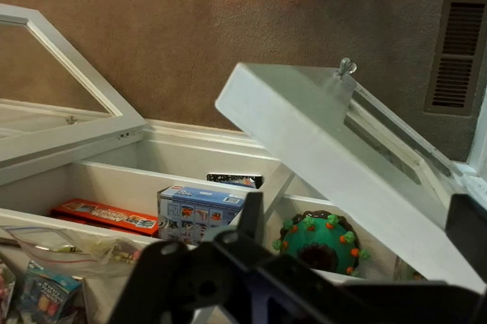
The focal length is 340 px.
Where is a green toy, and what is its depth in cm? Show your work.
Position in the image: (287, 238)
Edge pixels: (284, 222), (364, 259)
Size in pixels = √((364 − 284)² + (259 − 222)²) = 88 px
Actual size ≈ 19.3 cm
Depth = focal length × actual size ÷ size in pixels = 340 × 19.3 ÷ 88 = 74.6 cm
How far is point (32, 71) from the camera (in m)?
1.289
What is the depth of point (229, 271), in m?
0.111
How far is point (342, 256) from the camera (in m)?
0.748
